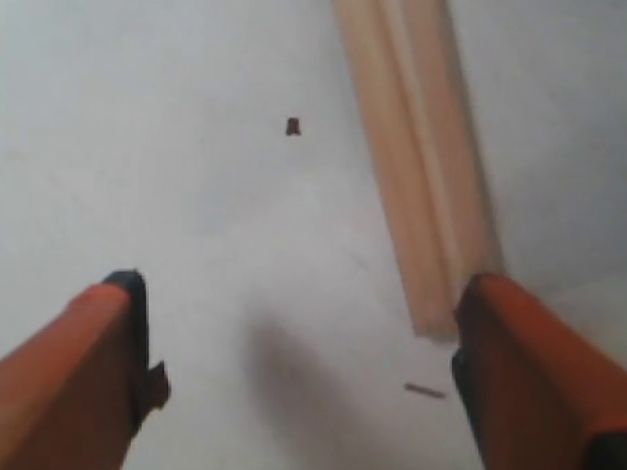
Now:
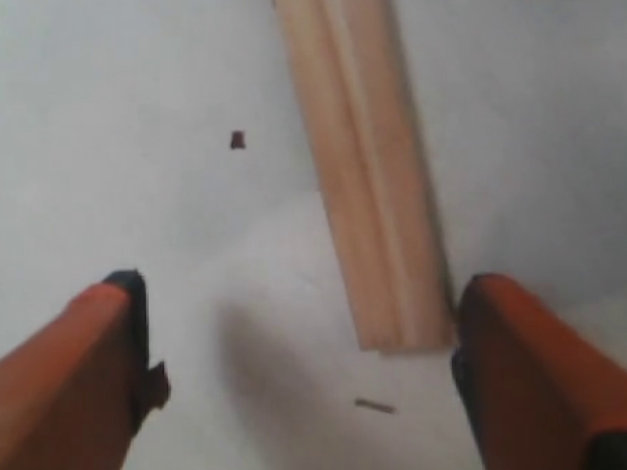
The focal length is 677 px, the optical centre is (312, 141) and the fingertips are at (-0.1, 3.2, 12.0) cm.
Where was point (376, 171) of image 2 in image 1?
[429, 152]
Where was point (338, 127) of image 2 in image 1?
[392, 110]
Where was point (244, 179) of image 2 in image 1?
[299, 165]
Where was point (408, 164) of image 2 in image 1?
[461, 145]
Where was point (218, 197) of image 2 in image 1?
[272, 183]
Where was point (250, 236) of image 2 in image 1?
[302, 220]
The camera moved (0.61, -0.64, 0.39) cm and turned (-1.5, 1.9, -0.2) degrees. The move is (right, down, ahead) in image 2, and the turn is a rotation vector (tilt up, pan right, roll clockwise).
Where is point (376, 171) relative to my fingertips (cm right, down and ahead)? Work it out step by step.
Same point in image 1: (429, 152)
Lens distortion: small
Corrected for the turn = (429, 152) rotated by (1.5, -1.9, 0.2) degrees = (406, 135)
Disparity in y = 135 - 171 = -36 px
Pixels from centre = 135 - 141 = -6 px
Depth = (focal length * move down - pixels from centre * move ahead) / disparity = (677 * (-0.64) - (-6) * 0.39) / (-36) = (-433.28 - (-2.34)) / (-36) = -430.94 / (-36) = 12.0 cm
Right of the camera = (x - centre x) * depth / focal length = (376 - 312) * 12.0 / 677 = 1.1 cm
Down from the camera = (y - centre y) * depth / focal length = (171 - 141) * 12.0 / 677 = 0.5 cm
Offset = (right, down, depth) - fingertips = (1.1, 0.5, 12.0) - (-0.1, 3.2, 12.0) = (1.2, -2.7, 0.0) cm
Would closing now pinch that exact spot? no
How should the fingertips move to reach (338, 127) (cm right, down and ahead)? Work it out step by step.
Same point in image 1: (392, 110)
Lens distortion: small
Corrected for the turn = (392, 110) rotated by (1.5, -1.9, 0.2) degrees = (370, 93)
Disparity in y = 93 - 127 = -34 px
Pixels from centre = 93 - 141 = -48 px
Depth = (focal length * move down - pixels from centre * move ahead) / disparity = (677 * (-0.64) - (-48) * 0.39) / (-34) = (-433.28 - (-18.72)) / (-34) = -414.56 / (-34) = 12.2 cm
Right of the camera = (x - centre x) * depth / focal length = (338 - 312) * 12.2 / 677 = 0.5 cm
Down from the camera = (y - centre y) * depth / focal length = (127 - 141) * 12.2 / 677 = -0.3 cm
Offset = (right, down, depth) - fingertips = (0.5, -0.3, 12.2) - (-0.1, 3.2, 12.0) = (0.6, -3.5, 0.2) cm
Would closing now pinch that exact spot? no
